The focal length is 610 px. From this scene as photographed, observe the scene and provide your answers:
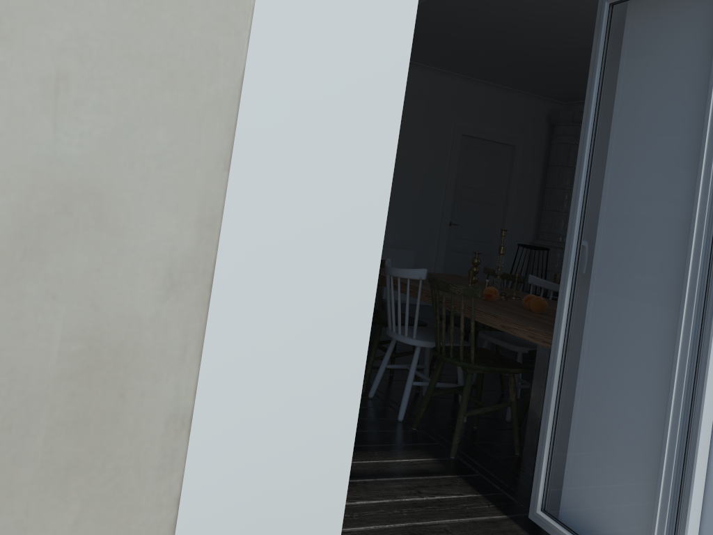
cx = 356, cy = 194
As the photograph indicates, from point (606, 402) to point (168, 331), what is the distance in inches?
617

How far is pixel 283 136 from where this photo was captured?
110 cm

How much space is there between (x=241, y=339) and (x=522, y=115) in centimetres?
820

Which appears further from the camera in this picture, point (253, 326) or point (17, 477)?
point (253, 326)

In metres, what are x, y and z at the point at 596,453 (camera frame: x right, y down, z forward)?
(5.53, 5.96, 14.13)

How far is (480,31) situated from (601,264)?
422 inches

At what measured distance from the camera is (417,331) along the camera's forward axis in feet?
11.9

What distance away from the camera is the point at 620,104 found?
1571 centimetres

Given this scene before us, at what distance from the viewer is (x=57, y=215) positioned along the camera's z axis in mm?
872

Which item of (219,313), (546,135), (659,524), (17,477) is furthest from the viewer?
(546,135)

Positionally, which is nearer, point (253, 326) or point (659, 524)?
point (253, 326)

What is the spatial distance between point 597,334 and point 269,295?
605 inches

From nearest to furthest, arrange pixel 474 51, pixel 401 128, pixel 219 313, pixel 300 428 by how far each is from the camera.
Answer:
pixel 219 313 < pixel 300 428 < pixel 474 51 < pixel 401 128

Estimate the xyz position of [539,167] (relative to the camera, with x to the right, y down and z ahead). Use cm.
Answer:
(266, -39, 890)

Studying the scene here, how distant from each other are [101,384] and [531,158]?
8.48 metres

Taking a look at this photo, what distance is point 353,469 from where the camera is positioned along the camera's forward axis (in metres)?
2.63

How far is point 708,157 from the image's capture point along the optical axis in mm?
1851

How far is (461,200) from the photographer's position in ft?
27.7

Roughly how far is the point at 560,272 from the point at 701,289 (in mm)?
6737

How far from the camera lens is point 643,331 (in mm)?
15079

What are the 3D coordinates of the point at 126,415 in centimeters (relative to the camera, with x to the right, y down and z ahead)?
(-34, 33, 92)

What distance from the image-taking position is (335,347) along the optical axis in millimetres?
1153

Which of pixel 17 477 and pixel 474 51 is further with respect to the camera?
pixel 474 51
